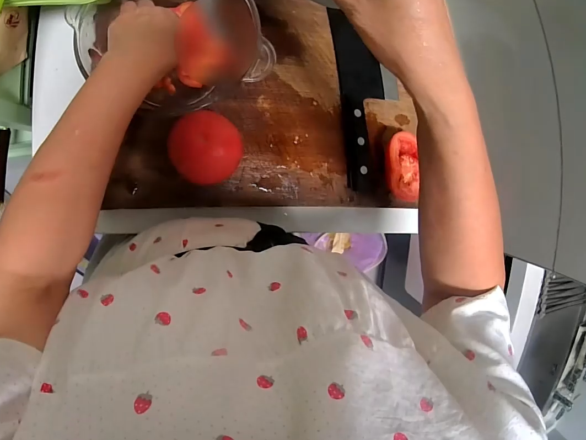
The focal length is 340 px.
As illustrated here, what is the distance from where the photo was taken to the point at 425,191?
0.25 metres

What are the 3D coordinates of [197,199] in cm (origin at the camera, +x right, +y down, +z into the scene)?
(-11.6, -2.6, 40.5)

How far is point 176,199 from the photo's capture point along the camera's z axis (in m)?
0.40

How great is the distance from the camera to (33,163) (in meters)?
0.18

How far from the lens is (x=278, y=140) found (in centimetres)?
41.7

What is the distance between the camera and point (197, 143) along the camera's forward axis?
0.33 m

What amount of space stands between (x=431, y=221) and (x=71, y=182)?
265mm

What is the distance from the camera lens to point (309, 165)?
430 mm

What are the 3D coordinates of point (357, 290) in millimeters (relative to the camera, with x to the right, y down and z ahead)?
(48, 49, 239)

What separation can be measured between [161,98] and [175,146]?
0.254 feet

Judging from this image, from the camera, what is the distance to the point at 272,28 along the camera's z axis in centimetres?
39.3

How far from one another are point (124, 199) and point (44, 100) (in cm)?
18.4

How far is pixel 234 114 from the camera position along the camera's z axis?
0.40m

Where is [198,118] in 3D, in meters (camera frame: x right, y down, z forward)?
(-0.095, -0.108, 0.336)

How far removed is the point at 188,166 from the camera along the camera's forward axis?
1.108 ft
